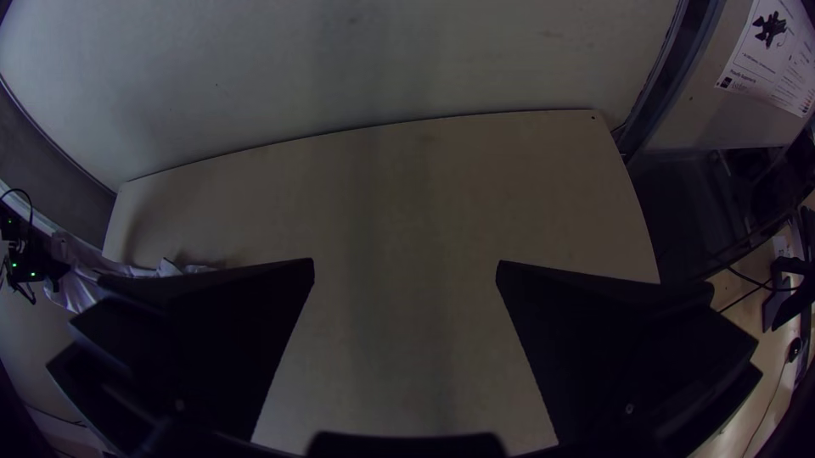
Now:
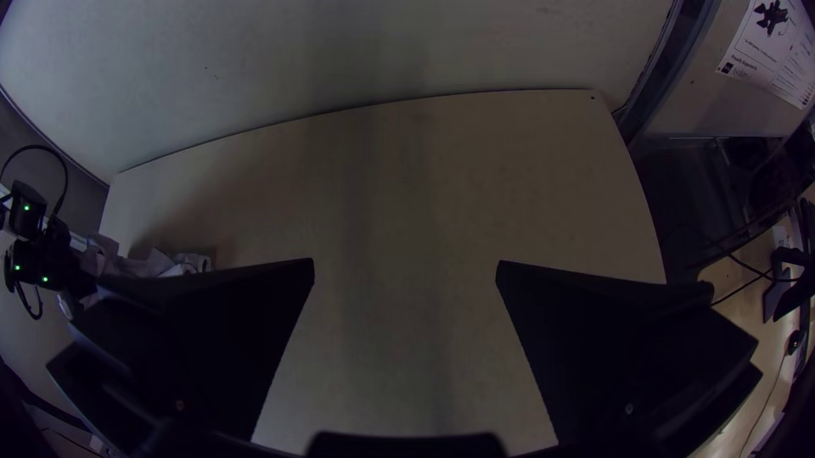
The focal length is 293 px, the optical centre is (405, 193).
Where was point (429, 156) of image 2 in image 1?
[433, 176]
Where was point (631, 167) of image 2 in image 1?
[629, 185]
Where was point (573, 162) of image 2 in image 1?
[572, 182]
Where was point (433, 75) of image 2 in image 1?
[437, 97]
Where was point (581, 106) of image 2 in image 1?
[581, 126]
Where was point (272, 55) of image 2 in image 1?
[281, 74]
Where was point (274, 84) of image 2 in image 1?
[282, 102]
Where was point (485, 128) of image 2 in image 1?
[487, 149]
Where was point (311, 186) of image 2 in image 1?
[317, 203]
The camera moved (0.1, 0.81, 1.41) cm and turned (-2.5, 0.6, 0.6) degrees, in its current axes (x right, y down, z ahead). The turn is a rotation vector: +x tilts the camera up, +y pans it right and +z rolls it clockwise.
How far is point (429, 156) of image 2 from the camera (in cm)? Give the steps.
Match in image 1: (433, 176)
Lens distortion: small
With the camera's turn undone = (433, 176) rotated by (2.5, -0.6, -0.6) degrees = (430, 163)
Disparity in y = 163 - 156 = 7 px, too small to triangulate
Estimated depth ~ 38.8 cm
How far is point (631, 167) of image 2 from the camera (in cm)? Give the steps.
Match in image 1: (629, 185)
Lens distortion: too large to triangulate
Estimated depth ~ 33.5 cm
